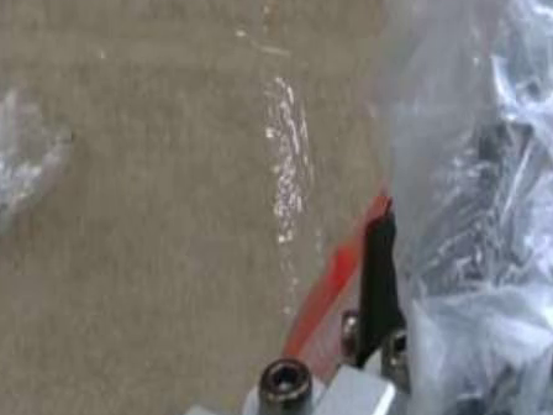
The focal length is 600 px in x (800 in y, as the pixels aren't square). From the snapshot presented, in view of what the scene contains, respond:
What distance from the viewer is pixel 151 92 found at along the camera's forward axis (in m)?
0.557

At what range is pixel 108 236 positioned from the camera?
0.504 metres

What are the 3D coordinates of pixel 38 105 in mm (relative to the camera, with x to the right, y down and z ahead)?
(-187, -62, 531)

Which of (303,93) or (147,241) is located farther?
(303,93)

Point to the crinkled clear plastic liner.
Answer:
(509,72)

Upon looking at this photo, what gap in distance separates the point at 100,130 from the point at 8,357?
15.1 cm

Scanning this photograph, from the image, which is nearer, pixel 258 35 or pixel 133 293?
pixel 133 293

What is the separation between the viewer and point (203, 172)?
0.538 metres

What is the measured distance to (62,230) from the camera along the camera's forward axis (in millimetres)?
498

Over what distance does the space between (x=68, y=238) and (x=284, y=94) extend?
21.1 centimetres

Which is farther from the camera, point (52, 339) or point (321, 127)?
point (321, 127)

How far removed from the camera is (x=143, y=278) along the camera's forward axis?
497 mm

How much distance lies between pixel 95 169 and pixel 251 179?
0.124 metres

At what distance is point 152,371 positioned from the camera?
47.4 cm

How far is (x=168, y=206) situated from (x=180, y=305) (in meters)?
0.065

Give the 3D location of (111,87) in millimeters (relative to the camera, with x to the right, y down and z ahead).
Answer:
(-137, -77, 549)

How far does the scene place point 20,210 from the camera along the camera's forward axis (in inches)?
18.66

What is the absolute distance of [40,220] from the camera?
1.633ft
